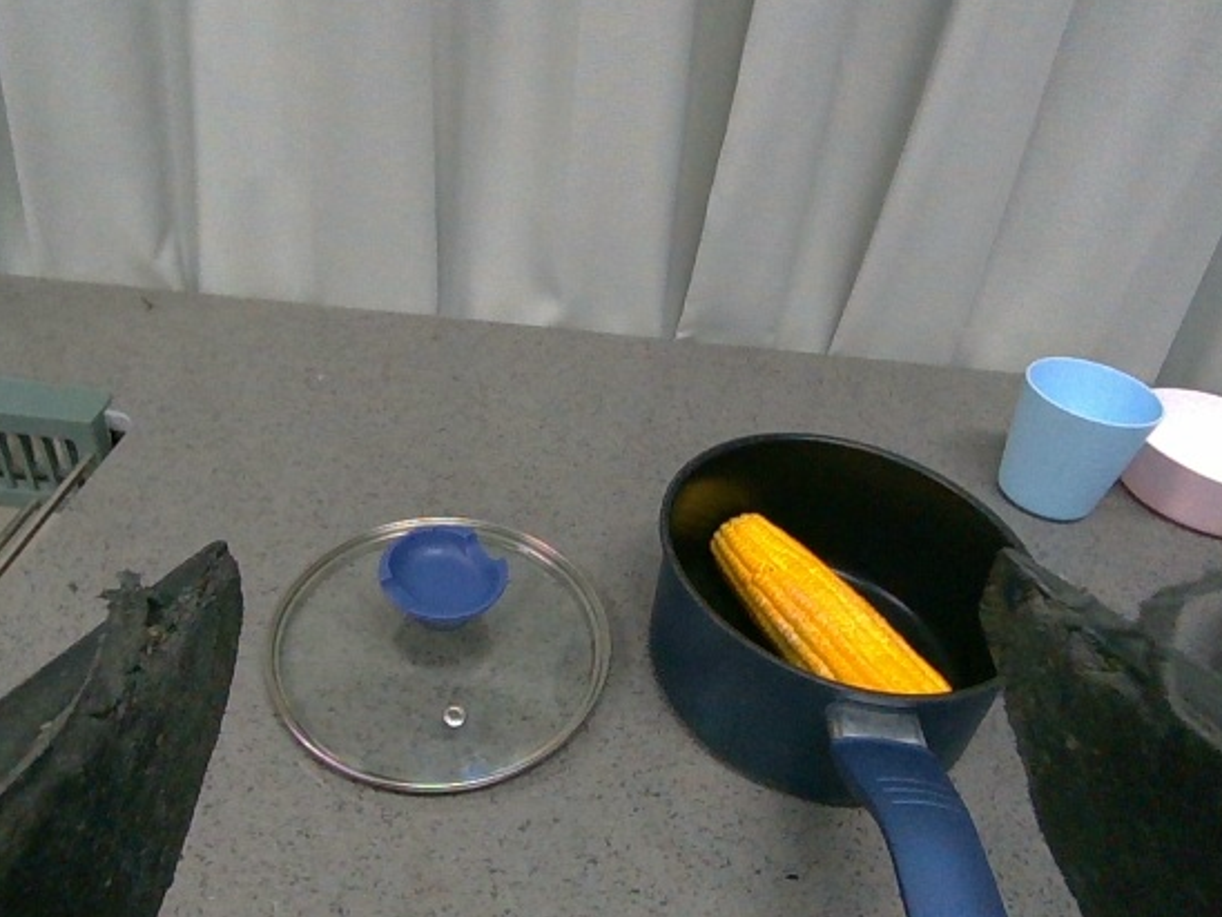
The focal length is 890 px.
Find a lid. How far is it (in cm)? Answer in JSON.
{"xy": [406, 706], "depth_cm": 41.5}
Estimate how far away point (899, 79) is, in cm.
61.5
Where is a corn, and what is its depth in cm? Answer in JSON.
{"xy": [815, 616], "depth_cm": 39.5}
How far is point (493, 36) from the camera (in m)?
0.62
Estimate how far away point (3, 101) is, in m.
0.69
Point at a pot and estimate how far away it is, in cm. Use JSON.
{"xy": [913, 543], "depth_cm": 45.9}
